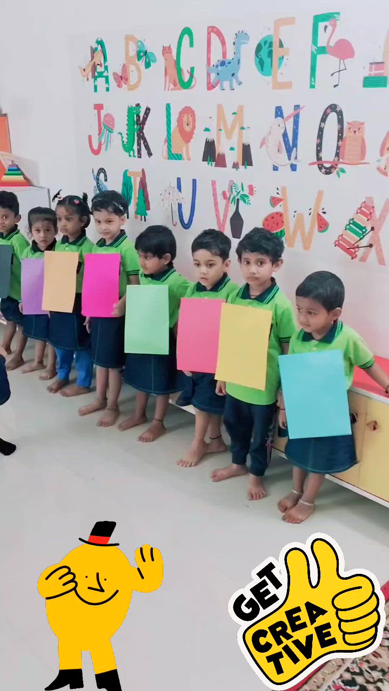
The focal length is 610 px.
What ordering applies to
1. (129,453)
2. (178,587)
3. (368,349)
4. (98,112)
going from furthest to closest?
(98,112), (129,453), (368,349), (178,587)

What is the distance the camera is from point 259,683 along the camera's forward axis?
146cm

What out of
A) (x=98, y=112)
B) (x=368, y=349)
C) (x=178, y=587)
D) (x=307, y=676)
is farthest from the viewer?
(x=98, y=112)

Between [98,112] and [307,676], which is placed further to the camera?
[98,112]

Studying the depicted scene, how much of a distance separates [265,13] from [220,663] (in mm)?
2049

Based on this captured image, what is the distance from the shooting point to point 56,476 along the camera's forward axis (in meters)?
2.30

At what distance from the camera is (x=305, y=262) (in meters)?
2.27

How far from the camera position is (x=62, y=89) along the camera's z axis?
3.12m

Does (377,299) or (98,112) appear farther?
(98,112)

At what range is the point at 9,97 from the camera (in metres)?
3.56

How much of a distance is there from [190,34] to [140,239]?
85 cm

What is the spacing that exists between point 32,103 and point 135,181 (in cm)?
100

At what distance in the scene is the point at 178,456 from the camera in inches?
96.4

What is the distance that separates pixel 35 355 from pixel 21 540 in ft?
4.91

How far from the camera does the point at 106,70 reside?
2.83 metres

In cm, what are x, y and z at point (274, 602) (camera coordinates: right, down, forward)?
(21, 68, 163)

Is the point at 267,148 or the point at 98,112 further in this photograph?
the point at 98,112

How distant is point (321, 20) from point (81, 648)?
6.54 ft

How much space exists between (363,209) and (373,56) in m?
0.46

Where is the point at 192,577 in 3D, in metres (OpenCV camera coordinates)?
(-0.01, 0.68, 1.78)

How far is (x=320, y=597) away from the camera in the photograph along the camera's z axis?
1.64m

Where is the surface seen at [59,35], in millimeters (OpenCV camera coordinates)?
(-669, -1539, 3043)

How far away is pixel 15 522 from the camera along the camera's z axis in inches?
80.0
